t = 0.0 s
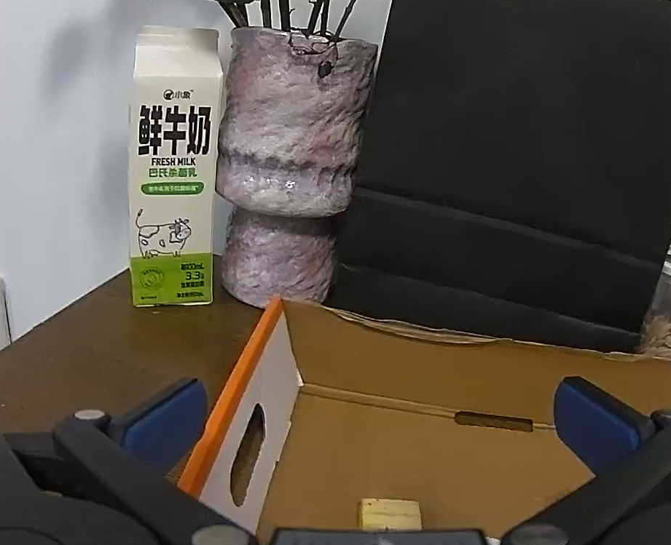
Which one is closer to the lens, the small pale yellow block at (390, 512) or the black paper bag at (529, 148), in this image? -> small pale yellow block
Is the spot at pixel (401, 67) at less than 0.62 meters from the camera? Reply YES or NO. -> YES
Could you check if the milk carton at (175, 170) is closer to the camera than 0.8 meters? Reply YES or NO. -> YES
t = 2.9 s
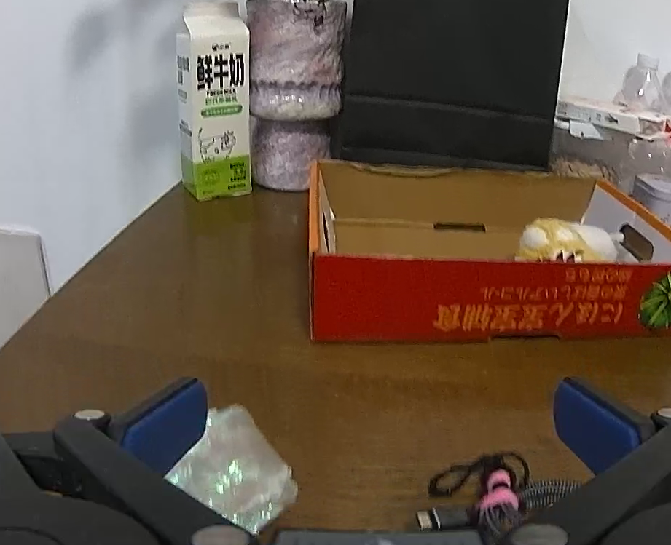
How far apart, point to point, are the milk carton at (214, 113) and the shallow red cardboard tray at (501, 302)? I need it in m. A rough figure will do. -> 0.40
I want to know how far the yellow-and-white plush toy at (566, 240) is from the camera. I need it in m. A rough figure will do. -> 0.44
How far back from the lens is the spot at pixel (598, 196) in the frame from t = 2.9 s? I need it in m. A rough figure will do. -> 0.56
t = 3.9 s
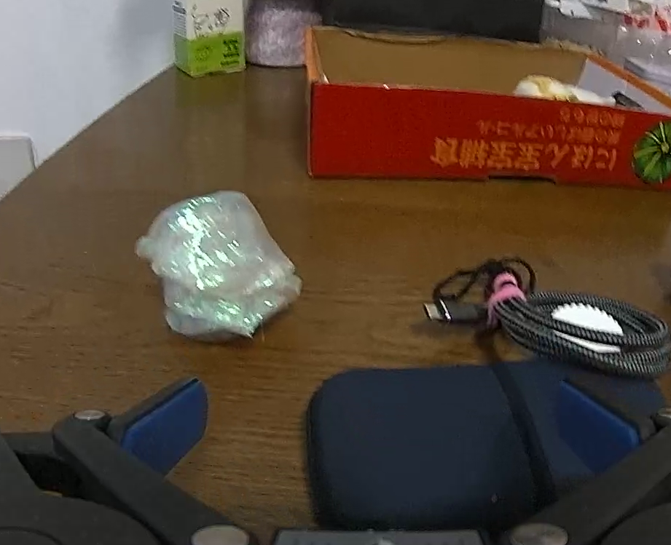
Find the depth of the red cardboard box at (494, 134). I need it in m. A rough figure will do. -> 0.37
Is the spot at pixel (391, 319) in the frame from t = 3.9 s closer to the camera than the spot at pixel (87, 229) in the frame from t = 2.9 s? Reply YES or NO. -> YES
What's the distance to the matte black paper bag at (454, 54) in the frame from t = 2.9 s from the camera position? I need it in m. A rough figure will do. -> 0.59
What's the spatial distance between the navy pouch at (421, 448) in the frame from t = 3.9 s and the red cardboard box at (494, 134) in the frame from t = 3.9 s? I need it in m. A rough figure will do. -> 0.27
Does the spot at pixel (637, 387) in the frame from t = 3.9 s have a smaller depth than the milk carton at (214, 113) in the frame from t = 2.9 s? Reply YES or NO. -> YES
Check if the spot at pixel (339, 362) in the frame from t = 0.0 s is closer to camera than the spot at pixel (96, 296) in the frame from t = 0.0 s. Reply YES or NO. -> YES
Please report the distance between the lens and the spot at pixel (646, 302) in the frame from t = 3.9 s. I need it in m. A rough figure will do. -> 0.28
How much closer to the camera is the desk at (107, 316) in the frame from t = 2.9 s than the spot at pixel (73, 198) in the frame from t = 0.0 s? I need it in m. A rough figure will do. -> 0.25
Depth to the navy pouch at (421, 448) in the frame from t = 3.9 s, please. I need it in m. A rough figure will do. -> 0.17
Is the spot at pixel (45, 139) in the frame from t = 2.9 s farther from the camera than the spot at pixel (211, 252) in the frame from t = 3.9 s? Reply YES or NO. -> YES
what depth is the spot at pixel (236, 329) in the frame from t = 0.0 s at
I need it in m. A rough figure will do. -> 0.45
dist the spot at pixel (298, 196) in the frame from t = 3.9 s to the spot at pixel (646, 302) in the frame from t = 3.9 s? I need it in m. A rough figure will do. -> 0.23
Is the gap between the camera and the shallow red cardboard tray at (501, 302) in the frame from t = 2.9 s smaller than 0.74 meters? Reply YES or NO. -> YES
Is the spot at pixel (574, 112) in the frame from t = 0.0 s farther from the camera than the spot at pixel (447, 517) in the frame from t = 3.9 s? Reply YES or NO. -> YES
